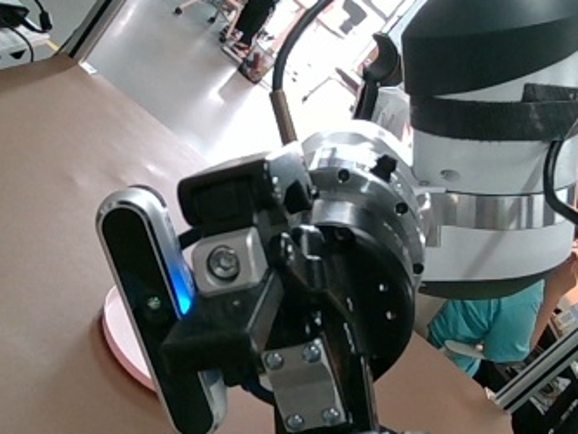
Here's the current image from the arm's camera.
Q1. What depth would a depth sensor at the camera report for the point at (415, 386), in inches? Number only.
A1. 50.8

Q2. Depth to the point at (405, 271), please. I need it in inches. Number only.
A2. 12.2

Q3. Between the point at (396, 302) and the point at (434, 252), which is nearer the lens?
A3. point at (396, 302)

